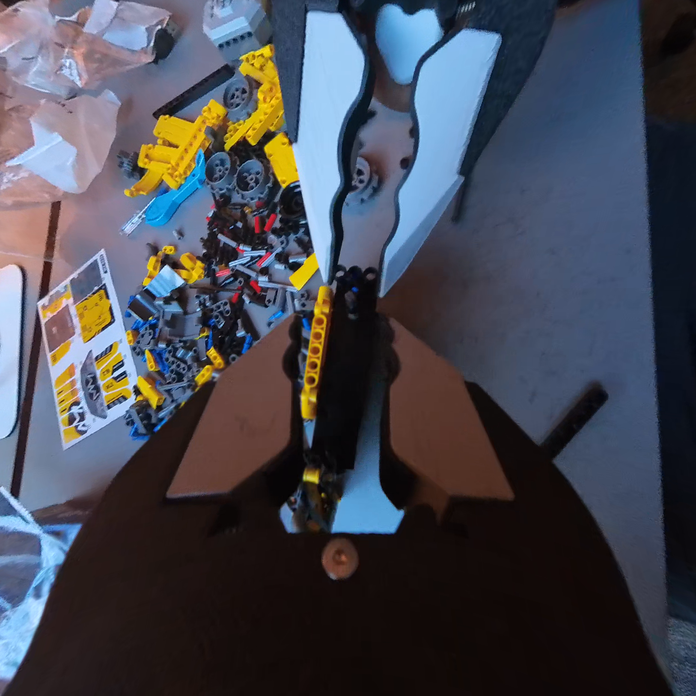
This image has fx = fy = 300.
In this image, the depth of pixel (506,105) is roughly four inches.
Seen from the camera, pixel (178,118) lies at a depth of thirteen inches.
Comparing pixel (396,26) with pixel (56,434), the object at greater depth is pixel (56,434).
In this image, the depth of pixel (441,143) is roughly five inches.
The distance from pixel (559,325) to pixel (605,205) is three inches.
